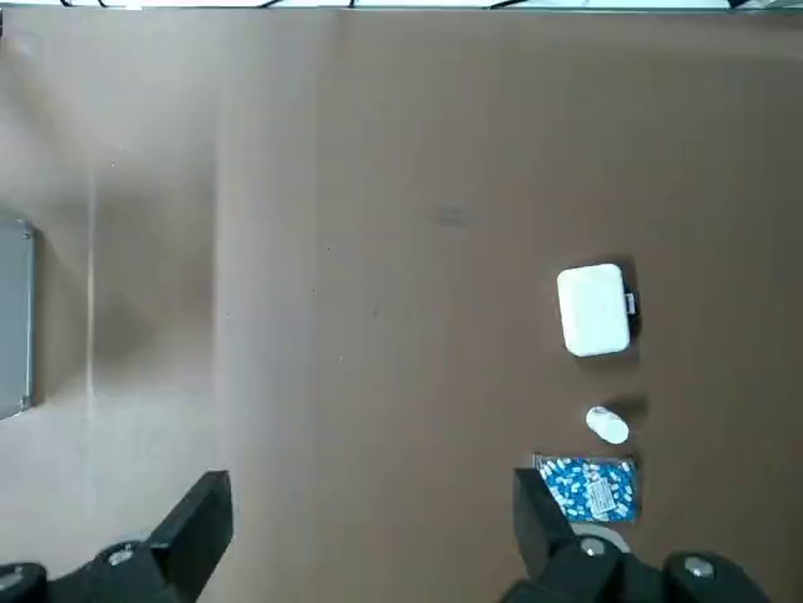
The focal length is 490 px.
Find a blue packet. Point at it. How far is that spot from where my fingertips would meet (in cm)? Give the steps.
Where the fingertips would meet: at (376, 474), depth ≈ 15.6 cm
Blue packet: at (592, 489), depth ≈ 62.5 cm
Forward = object depth − fingertip depth = 62.5 − 15.6 = 46.9 cm
Right of the fingertips ≈ 25.4 cm
Down from the fingertips ≈ 18.5 cm
Total distance = √(forward² + right² + down²) = √(46.9² + 25.4² + 18.5²) = 56.5 cm
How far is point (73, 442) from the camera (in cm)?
63.9
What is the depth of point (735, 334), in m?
0.62
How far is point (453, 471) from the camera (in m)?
0.63
